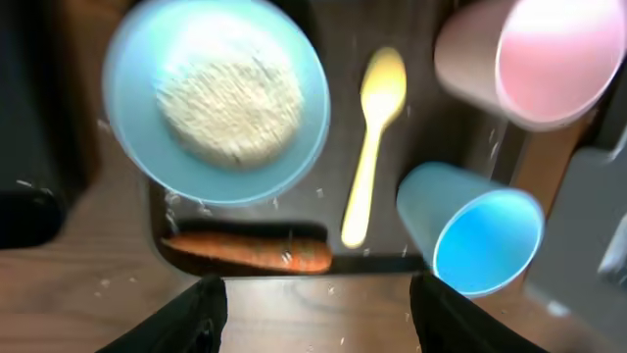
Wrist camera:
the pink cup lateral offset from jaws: 143 millimetres to the right
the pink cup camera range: 208 millimetres
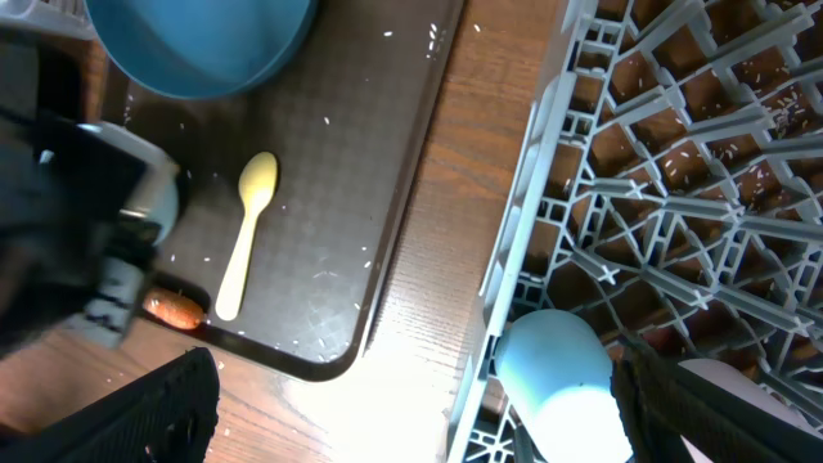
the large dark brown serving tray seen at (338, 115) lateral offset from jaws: 60 millimetres to the left
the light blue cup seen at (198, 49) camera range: 367 millimetres
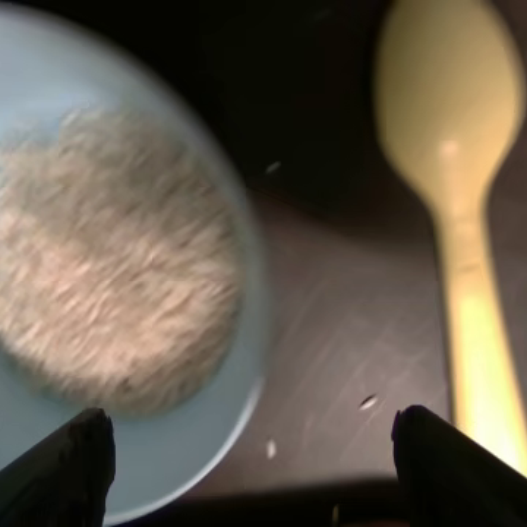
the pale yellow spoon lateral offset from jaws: 50 millimetres to the right
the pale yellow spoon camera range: 116 millimetres
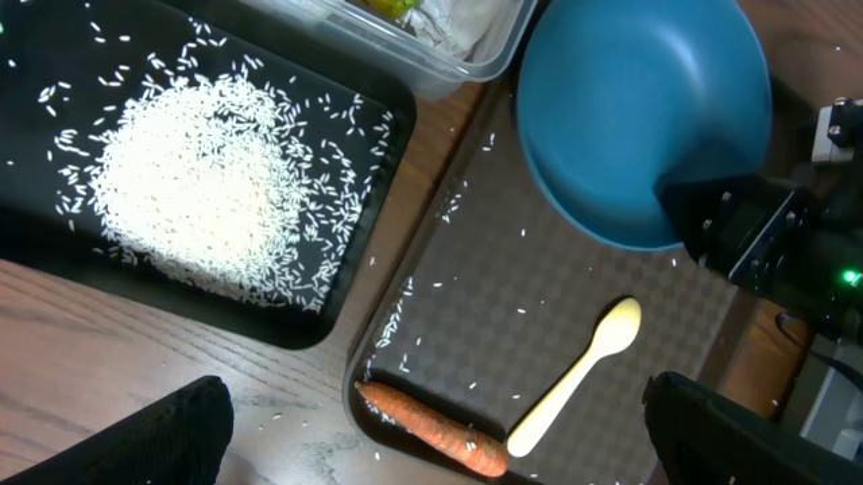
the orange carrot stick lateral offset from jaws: 17 millimetres to the right
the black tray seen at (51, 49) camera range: 272 millimetres
